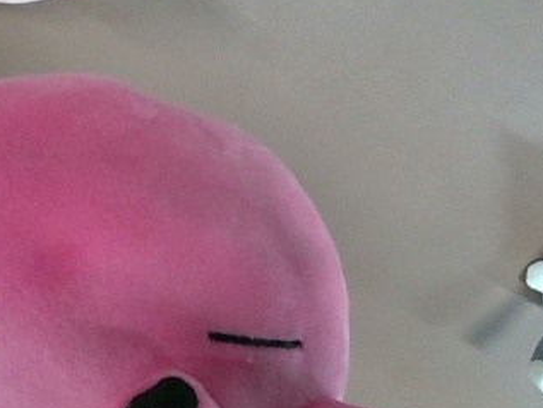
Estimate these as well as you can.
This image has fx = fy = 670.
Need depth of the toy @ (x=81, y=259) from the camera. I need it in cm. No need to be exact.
About 16 centimetres

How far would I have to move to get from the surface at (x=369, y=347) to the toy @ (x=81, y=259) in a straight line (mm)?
About 676 millimetres

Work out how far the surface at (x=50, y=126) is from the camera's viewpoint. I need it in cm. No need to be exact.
About 17 centimetres

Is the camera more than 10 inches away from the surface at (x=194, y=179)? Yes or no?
No

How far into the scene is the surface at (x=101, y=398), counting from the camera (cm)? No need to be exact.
About 15 centimetres

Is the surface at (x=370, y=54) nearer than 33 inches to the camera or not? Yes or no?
Yes

